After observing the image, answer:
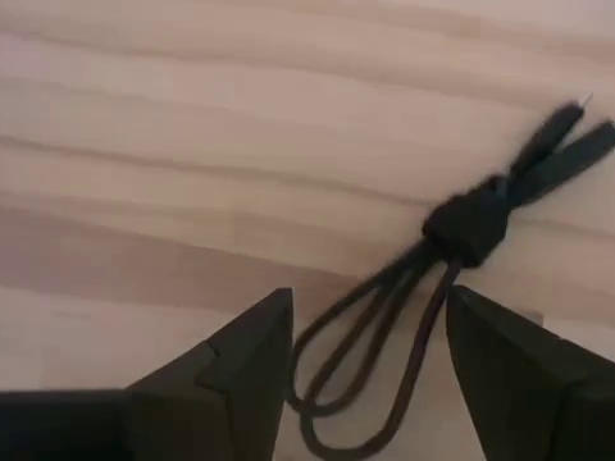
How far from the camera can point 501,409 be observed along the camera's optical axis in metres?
0.077

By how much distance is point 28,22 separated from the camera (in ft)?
0.541

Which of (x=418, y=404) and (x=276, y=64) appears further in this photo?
(x=276, y=64)

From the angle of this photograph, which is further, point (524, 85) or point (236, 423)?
point (524, 85)

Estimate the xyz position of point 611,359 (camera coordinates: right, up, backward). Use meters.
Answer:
(0.095, -0.040, -0.122)

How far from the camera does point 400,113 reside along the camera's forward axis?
0.462ft

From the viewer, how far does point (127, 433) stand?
0.036 meters

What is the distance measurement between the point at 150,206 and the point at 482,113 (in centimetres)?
11.9

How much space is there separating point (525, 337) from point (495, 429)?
21mm

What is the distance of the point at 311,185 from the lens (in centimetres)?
14.2

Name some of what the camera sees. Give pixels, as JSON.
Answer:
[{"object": "coiled black USB cable", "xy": [472, 224]}]

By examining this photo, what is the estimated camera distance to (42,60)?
16.2 cm

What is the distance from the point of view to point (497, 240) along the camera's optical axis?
122 millimetres

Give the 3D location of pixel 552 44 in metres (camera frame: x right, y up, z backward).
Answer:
(0.084, 0.064, -0.136)

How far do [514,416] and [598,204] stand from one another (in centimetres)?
9.0

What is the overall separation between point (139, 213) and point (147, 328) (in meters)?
0.040

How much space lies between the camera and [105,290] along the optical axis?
0.148 m

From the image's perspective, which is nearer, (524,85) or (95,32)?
(524,85)
